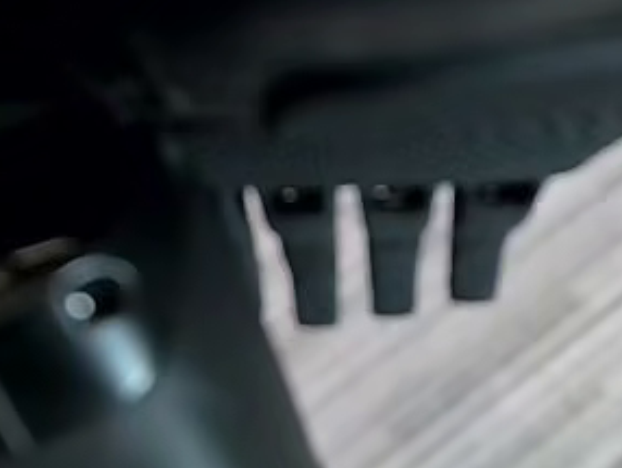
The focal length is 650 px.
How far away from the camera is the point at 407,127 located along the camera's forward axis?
0.06 meters

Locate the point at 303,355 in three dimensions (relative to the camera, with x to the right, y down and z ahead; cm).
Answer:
(-0.6, 10.1, 53.9)

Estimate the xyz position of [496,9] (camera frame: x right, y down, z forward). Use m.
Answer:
(0.014, -0.017, 0.052)

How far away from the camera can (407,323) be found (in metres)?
0.54

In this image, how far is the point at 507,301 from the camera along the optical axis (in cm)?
53.9

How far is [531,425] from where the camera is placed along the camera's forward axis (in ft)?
1.63

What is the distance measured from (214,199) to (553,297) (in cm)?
51.6

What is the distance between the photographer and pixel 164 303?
0.06 m

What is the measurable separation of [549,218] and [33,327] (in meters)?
0.56

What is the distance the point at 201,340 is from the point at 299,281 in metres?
0.07

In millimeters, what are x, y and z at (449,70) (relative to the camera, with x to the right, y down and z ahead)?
(12, -14, 57)

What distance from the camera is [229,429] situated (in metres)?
0.07

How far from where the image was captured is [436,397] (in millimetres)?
516

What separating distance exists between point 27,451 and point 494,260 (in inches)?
4.09

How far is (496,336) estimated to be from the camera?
1.737 feet

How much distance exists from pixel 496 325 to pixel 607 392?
0.11 m

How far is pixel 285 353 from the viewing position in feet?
1.77
